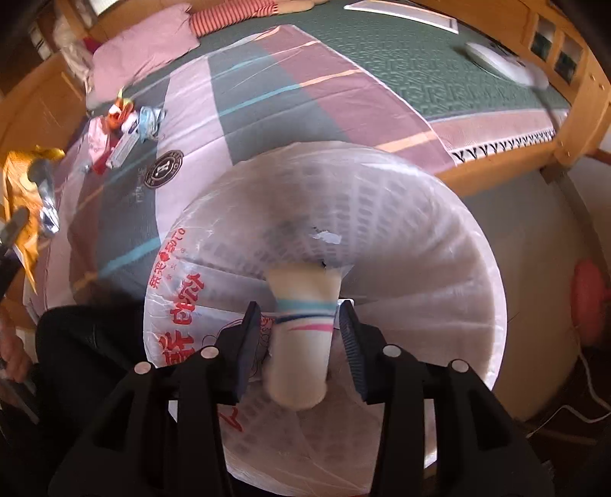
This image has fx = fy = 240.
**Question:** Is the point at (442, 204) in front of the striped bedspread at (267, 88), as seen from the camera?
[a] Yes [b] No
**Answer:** a

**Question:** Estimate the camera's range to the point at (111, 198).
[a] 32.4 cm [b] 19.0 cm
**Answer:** a

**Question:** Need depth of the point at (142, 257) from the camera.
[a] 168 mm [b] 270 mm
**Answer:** b

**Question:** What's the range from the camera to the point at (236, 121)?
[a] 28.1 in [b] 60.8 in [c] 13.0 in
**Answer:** c

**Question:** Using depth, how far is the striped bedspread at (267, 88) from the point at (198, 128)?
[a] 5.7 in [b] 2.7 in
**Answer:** a

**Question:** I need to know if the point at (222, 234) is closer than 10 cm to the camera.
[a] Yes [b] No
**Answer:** b

